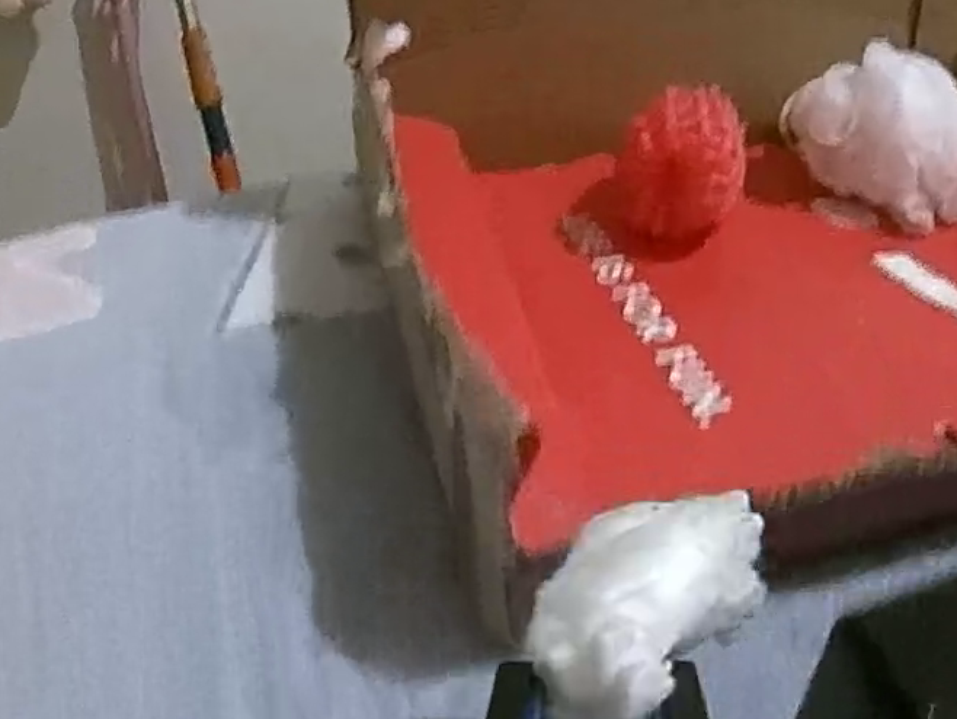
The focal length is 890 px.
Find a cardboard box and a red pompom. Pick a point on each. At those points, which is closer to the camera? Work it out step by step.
Cardboard box: at (546, 0), depth ~ 34.8 cm
Red pompom: at (682, 146), depth ~ 30.8 cm
Compare the depths: 30.8 < 34.8
Answer: red pompom
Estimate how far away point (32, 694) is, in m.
0.180
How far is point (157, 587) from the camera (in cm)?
20.8
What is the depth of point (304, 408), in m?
0.263
